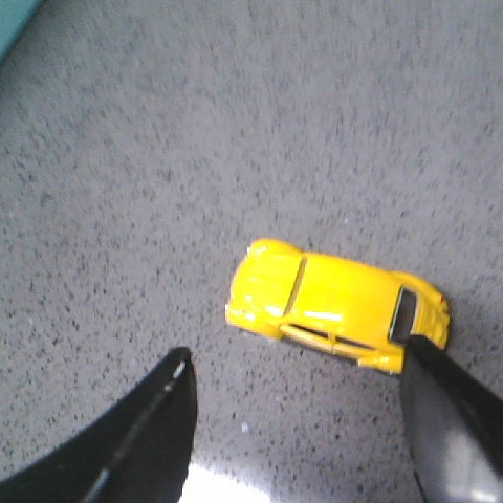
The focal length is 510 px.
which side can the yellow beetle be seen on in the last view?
right
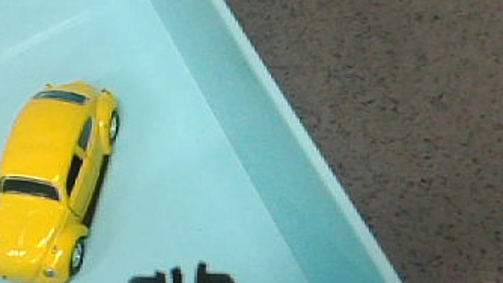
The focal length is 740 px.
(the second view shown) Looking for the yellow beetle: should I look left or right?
left
